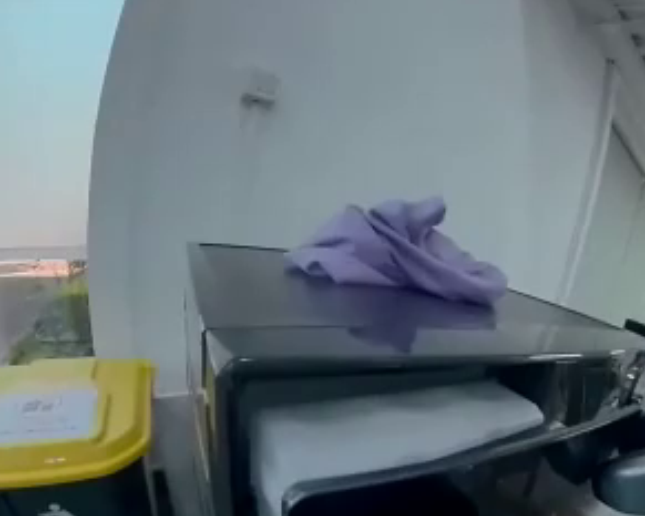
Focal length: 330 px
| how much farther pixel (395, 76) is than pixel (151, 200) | 252 mm |
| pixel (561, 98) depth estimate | 1502 mm |
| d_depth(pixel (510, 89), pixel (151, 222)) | 501 mm |
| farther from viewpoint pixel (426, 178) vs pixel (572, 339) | Pixel (426, 178) |
